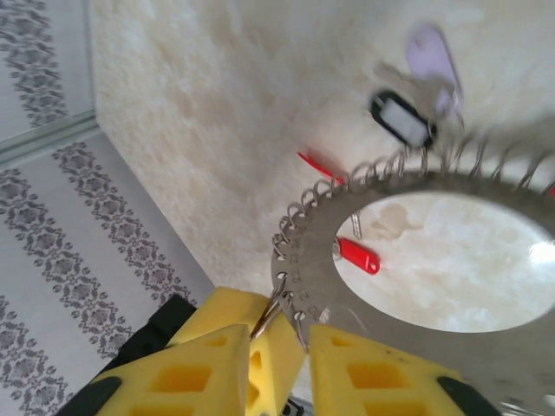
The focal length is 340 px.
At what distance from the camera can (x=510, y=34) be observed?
0.503 ft

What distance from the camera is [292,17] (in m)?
0.231

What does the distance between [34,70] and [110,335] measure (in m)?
0.489

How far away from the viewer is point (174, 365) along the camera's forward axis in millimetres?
70

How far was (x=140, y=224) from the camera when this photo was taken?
743 millimetres

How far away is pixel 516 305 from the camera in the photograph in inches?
8.74

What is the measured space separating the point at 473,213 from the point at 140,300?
0.660 m

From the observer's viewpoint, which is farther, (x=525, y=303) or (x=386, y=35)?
(x=525, y=303)

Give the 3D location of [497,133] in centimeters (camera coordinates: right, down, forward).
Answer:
(11.6, -4.1, 17.8)

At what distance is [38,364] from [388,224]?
663 millimetres

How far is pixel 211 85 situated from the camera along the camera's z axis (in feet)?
1.122

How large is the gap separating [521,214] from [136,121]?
524 millimetres

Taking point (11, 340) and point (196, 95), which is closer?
point (196, 95)

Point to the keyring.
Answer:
(303, 251)

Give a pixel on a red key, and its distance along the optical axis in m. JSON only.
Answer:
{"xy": [356, 256], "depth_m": 0.307}

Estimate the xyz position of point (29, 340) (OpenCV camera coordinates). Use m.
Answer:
(-0.445, 0.230, 0.604)

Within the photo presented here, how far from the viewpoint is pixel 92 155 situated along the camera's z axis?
2.434 feet

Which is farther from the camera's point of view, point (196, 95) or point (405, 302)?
point (196, 95)

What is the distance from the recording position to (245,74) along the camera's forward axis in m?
0.296
